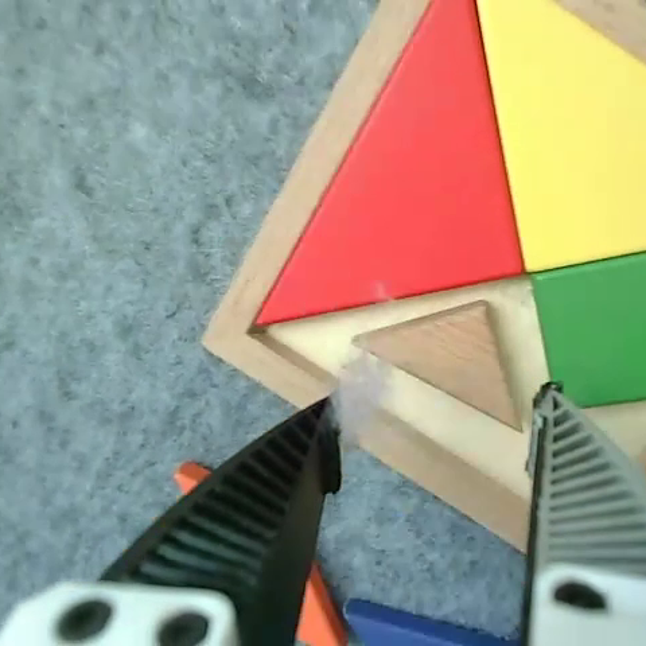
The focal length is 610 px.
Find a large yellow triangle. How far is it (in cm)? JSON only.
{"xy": [622, 167], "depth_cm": 13.2}
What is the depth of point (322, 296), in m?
0.150
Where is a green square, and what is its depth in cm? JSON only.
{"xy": [619, 316], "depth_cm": 14.0}
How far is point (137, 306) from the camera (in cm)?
16.8
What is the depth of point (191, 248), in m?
0.161
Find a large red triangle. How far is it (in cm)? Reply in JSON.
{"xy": [413, 218], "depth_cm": 14.1}
